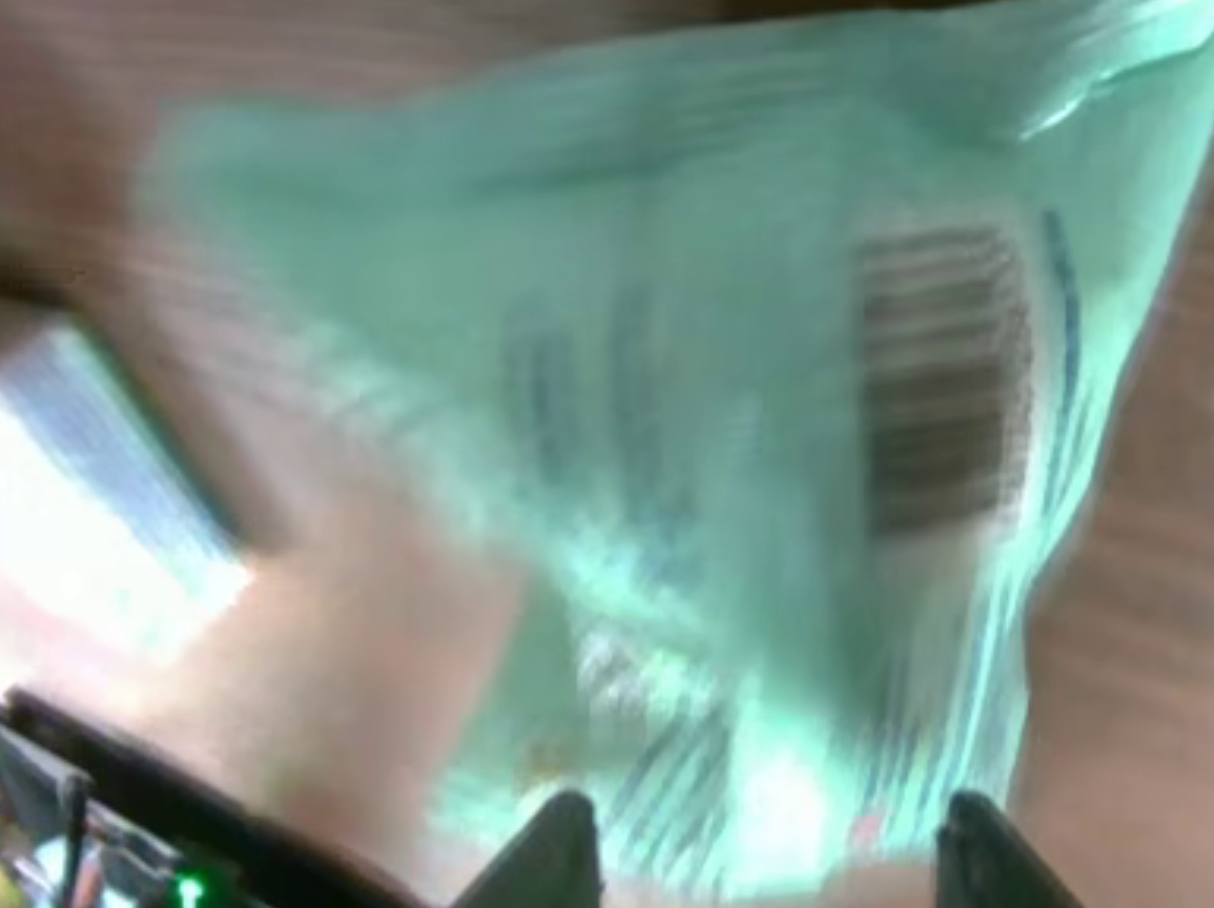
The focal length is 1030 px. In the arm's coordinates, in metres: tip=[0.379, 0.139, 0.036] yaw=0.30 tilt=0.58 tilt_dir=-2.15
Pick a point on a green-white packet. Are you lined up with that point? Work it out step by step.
Green-white packet: pixel (717, 282)
Going straight down, the gripper lands at: (849, 666)
Error right in the image: about -0.020 m
Error up in the image: about 0.038 m
Image right, in the arm's axes = (cos(yaw), sin(yaw)) = (cos(0.30), sin(0.30)) = (0.955, 0.296)
Image up, in the arm's axes = (-sin(yaw), cos(yaw)) = (-0.296, 0.955)
Move = error right * image right + error up * image up = -0.020 * (0.955, 0.296) + 0.038 * (-0.296, 0.955) = (-0.030, 0.030) m
Target = tip + move = (0.379, 0.139) + (-0.030, 0.030) = (0.349, 0.169) m
Length of the move = sqrt((-0.030)^2 + 0.030^2) = 0.042 m
Lined up (within 0.02 m)? 0.042 >= 0.02, so no
